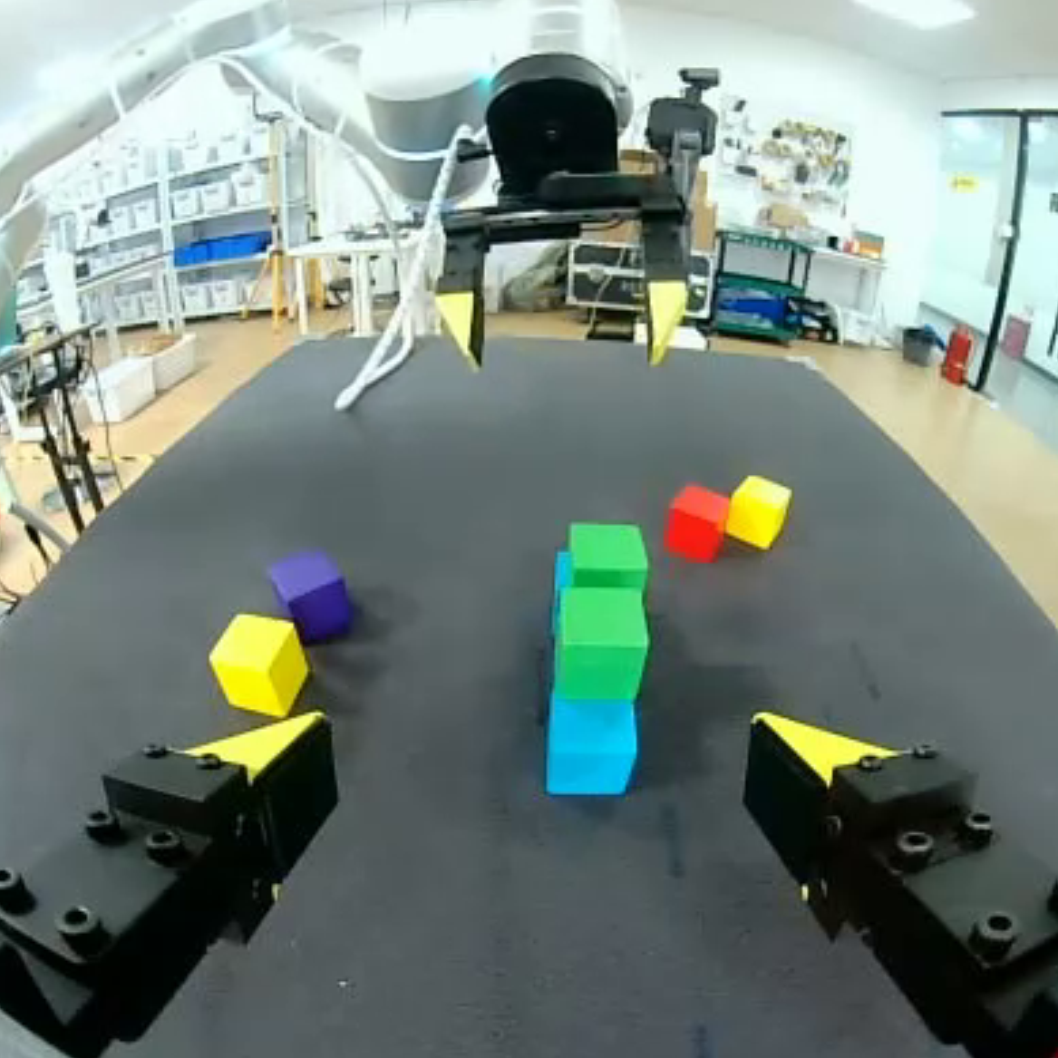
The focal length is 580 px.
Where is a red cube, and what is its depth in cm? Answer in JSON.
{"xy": [697, 512], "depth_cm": 32.2}
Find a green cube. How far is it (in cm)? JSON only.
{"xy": [602, 629], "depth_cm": 19.2}
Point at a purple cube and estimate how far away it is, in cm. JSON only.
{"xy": [305, 580], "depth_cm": 24.7}
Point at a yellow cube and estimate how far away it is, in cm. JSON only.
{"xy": [257, 656], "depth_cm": 20.3}
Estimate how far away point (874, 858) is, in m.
0.06
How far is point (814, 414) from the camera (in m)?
0.54
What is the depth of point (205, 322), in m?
3.79
